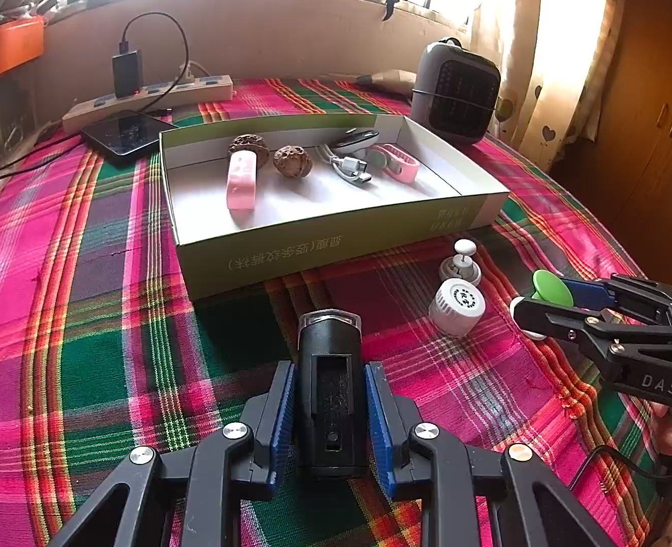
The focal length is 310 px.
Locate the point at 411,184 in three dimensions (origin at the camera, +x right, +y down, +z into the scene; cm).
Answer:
(6.6, -7.8, 26.1)

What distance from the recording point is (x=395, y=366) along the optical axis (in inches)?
5.39

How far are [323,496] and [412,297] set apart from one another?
11.2cm

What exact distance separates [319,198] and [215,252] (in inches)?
4.32

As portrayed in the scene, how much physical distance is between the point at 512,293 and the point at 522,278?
0.082 ft

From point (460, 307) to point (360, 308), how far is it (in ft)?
0.166

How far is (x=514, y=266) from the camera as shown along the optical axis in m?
0.211

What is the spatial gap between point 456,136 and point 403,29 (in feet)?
1.291

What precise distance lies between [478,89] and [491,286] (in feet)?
0.945

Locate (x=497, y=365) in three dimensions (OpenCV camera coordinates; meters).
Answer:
(0.087, 0.048, 0.147)

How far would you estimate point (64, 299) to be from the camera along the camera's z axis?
0.125m

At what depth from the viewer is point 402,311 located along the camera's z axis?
16.1cm

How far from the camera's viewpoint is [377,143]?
308mm

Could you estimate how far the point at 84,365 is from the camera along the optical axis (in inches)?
4.15

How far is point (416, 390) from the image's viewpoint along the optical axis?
13.1cm

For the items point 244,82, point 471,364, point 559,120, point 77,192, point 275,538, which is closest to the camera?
point 275,538

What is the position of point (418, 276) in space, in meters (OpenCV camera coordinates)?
(0.049, 0.002, 0.182)

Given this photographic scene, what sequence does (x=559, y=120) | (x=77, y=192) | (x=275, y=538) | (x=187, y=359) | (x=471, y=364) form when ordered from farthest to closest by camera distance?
(x=559, y=120)
(x=77, y=192)
(x=471, y=364)
(x=187, y=359)
(x=275, y=538)

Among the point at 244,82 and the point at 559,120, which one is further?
the point at 559,120

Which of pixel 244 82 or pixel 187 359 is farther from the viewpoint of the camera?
pixel 244 82

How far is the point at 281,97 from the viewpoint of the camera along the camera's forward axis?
403 mm

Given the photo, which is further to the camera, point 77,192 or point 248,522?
point 77,192

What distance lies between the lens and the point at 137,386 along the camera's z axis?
108 mm
